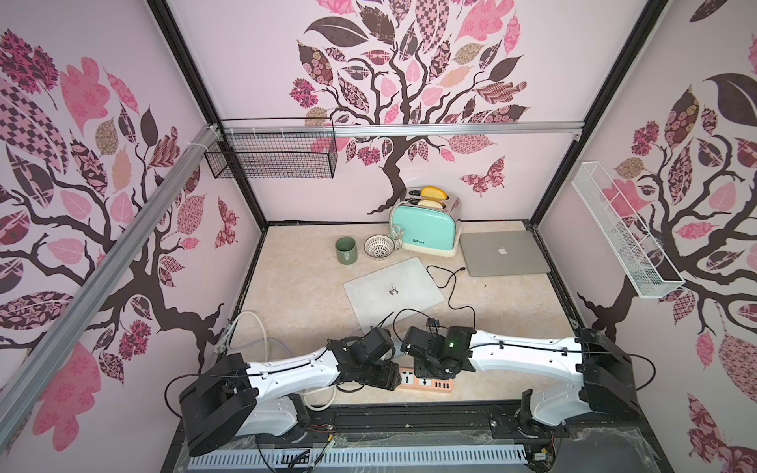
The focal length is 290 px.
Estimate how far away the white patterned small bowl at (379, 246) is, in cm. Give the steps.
Opposite edges: (364, 246), (394, 246)
True span ~ 11.6 cm
Span in pixels = 394 - 364 = 30 px
Depth = focal length * true span / span in pixels = 290 * 11.6 / 30 = 112.1 cm
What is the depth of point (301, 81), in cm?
84.7
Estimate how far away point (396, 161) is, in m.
1.067
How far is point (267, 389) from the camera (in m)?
0.453
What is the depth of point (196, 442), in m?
0.406
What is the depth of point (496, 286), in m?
1.035
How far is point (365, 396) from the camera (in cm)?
80.5
